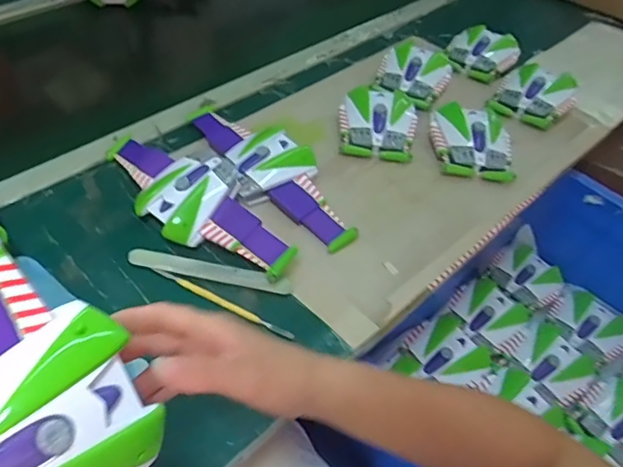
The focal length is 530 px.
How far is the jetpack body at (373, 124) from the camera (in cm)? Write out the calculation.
Edges: (339, 123), (417, 123)
True size across the view ≈ 10.8 cm
Size in pixels = 417 - 339 = 78 px
Depth = focal length × true size / size in pixels = 530 × 10.8 / 78 = 73.4 cm
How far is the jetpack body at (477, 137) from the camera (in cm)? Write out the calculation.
Edges: (431, 141), (511, 141)
True size across the view ≈ 10.6 cm
Size in pixels = 511 - 431 = 80 px
Depth = focal length × true size / size in pixels = 530 × 10.6 / 80 = 70.2 cm
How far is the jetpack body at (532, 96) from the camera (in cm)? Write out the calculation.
Edges: (502, 81), (571, 107)
True size across the view ≈ 10.8 cm
Size in pixels = √((571 - 502)² + (107 - 81)²) = 74 px
Depth = focal length × true size / size in pixels = 530 × 10.8 / 74 = 77.4 cm
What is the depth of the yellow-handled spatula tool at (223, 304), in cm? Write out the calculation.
Edges: (155, 269), (294, 338)
True size across the view ≈ 15.8 cm
Size in pixels = √((294 - 155)² + (338 - 269)²) = 155 px
Depth = focal length × true size / size in pixels = 530 × 15.8 / 155 = 54.0 cm
